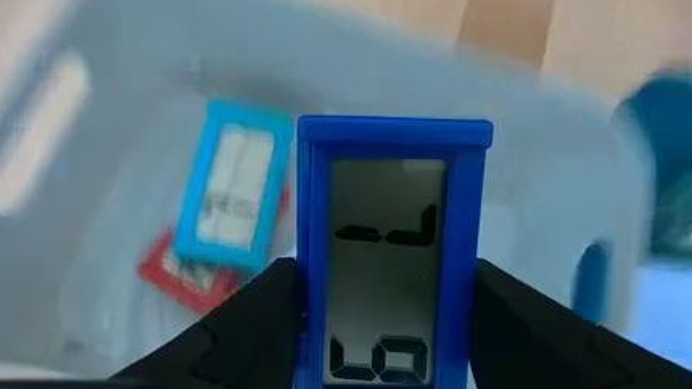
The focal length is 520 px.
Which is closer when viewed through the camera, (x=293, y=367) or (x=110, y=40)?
(x=293, y=367)

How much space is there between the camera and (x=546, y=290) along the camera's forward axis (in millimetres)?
216

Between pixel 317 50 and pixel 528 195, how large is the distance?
0.11 m

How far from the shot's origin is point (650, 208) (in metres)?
0.26

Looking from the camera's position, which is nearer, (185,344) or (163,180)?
(185,344)

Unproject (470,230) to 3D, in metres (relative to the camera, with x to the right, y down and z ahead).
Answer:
(0.022, 0.006, 0.094)

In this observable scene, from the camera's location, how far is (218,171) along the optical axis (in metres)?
0.20

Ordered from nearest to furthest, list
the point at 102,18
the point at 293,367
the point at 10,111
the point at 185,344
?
the point at 185,344, the point at 293,367, the point at 10,111, the point at 102,18

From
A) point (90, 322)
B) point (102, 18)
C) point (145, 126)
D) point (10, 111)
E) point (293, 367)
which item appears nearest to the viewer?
point (293, 367)

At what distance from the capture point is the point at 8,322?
15.8 cm

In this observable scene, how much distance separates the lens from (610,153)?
18.5cm

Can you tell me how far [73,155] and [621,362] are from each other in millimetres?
181

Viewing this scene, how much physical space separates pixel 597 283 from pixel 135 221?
182 millimetres

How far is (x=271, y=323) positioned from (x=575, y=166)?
163 mm

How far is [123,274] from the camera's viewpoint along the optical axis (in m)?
0.21

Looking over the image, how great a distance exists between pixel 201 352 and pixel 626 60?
0.30m

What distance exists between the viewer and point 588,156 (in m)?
0.19

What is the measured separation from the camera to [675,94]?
0.21 meters

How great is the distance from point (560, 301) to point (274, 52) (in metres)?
0.15

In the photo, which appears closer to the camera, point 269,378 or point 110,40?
point 269,378

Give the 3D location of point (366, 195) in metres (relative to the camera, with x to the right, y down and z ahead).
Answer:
(0.004, 0.000, 0.095)

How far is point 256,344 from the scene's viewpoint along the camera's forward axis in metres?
0.07

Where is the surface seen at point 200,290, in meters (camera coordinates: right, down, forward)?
(-0.056, 0.037, 0.200)
